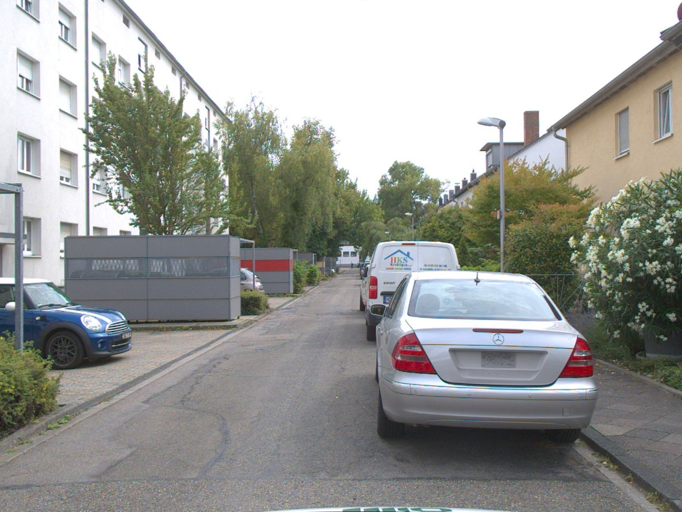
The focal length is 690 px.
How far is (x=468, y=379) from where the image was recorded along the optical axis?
521 centimetres

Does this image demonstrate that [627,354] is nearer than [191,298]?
Yes

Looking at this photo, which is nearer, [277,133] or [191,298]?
[191,298]

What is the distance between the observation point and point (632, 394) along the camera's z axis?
7582 millimetres

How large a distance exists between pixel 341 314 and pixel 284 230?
3029 cm

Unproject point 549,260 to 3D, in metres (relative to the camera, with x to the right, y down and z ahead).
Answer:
(4.48, 0.08, 14.64)

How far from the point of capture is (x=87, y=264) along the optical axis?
19.0m

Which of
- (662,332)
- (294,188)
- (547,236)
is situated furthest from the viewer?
(294,188)

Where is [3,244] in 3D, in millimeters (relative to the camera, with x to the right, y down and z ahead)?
(-10629, -344, 21989)

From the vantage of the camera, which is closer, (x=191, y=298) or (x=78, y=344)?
(x=78, y=344)

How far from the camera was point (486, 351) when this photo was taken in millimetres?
5222

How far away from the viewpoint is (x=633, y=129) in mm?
17951

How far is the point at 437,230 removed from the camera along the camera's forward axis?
114 feet

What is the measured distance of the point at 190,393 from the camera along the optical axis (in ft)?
28.3

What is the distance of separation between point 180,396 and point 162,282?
11.0 m

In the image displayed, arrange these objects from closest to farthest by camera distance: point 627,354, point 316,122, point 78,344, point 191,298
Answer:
1. point 627,354
2. point 78,344
3. point 191,298
4. point 316,122

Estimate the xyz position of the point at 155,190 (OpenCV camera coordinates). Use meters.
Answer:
(-6.14, -2.06, 22.96)

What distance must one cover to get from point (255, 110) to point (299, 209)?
7.52 metres

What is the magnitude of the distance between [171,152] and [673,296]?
18180mm

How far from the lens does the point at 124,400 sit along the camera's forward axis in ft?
27.3

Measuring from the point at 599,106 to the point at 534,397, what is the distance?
17434 mm

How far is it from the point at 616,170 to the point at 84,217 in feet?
71.3

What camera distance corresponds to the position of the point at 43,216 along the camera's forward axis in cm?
2575
